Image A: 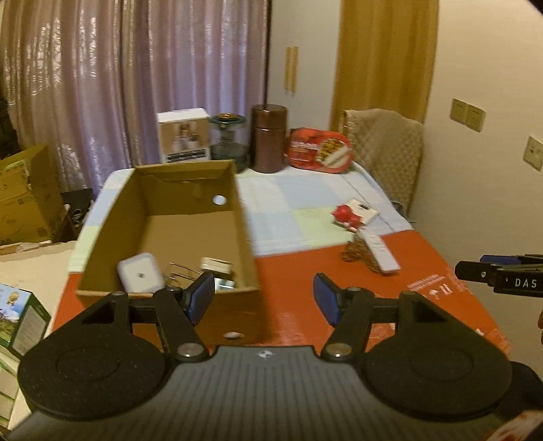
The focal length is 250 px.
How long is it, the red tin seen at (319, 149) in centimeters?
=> Approximately 20.8 cm.
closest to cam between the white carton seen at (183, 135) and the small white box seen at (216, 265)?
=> The small white box, I think.
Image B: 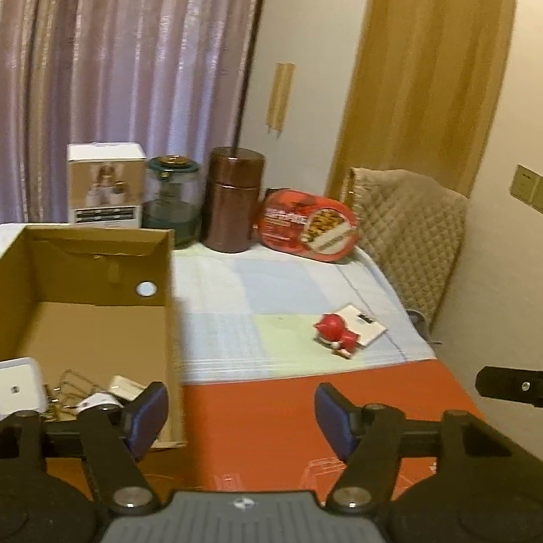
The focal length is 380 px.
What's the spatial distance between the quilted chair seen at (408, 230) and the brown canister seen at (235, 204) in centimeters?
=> roughly 48.5 cm
